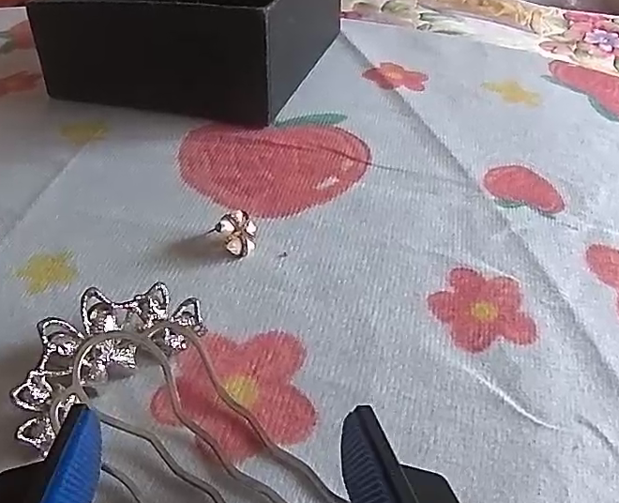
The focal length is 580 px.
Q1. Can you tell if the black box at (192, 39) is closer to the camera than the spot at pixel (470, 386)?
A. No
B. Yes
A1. A

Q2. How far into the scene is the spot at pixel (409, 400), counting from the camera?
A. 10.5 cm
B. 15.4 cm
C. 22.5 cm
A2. B

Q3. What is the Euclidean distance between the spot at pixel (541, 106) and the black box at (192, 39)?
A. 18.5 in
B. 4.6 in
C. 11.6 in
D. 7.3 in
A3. D

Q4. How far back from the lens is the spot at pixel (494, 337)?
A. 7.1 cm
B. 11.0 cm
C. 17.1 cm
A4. C

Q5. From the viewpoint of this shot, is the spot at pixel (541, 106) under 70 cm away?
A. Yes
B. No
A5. A

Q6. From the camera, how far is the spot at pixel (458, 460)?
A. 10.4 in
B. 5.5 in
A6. B

